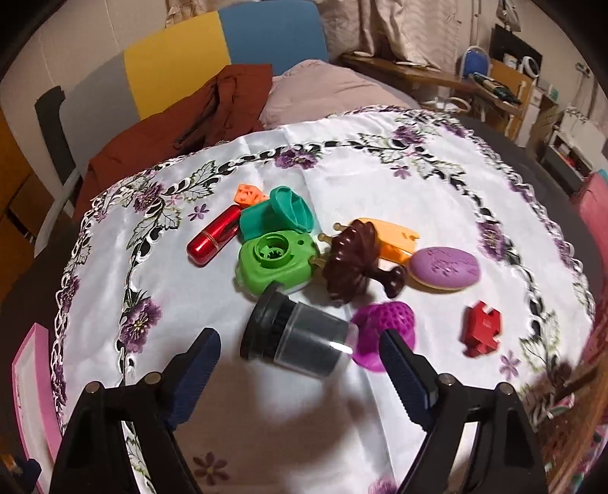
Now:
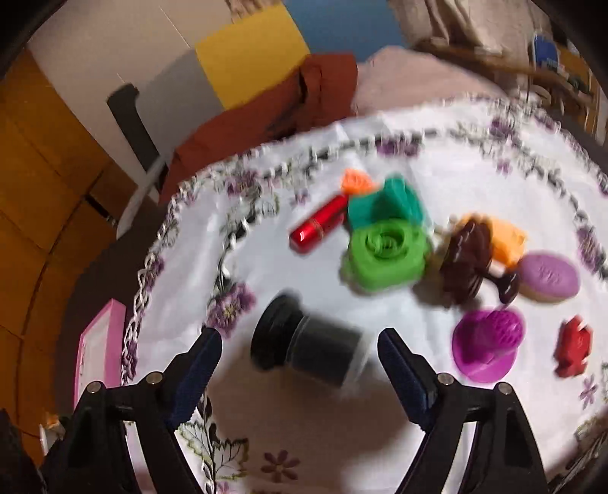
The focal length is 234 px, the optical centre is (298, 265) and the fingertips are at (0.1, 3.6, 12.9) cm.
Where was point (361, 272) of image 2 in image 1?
[250, 279]
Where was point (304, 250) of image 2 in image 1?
[201, 262]
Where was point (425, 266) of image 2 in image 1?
[312, 270]
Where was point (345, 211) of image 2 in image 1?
[238, 223]
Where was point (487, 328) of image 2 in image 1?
[375, 322]
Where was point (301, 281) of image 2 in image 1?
[199, 292]
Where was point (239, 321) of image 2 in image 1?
[148, 334]
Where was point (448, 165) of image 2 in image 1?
[344, 174]
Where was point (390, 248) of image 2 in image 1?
[276, 255]
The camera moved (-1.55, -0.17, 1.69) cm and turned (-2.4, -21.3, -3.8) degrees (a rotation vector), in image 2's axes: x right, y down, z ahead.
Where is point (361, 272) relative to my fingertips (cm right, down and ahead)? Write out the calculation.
In image 1: (250, 279)
Lens distortion: too large to triangulate
Estimated depth: about 15.9 cm
Right of the camera = (x - centre x) * depth / focal length = (361 - 298) * 15.9 / 234 = 4.3 cm
Down from the camera = (y - centre y) * depth / focal length = (272 - 265) * 15.9 / 234 = 0.5 cm
Offset = (right, down, depth) - fingertips = (4.3, 0.5, 15.9) - (0.1, 3.6, 12.9) = (4.2, -3.1, 3.0) cm
Between the fingers? no
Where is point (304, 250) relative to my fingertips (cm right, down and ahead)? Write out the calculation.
In image 1: (201, 262)
Lens distortion: too large to triangulate
Estimated depth: about 21.7 cm
Right of the camera = (x - centre x) * depth / focal length = (304 - 298) * 21.7 / 234 = 0.6 cm
Down from the camera = (y - centre y) * depth / focal length = (250 - 265) * 21.7 / 234 = -1.4 cm
Offset = (right, down, depth) - fingertips = (0.6, -1.4, 21.7) - (0.1, 3.6, 12.9) = (0.5, -5.0, 8.8) cm
Between the fingers? no
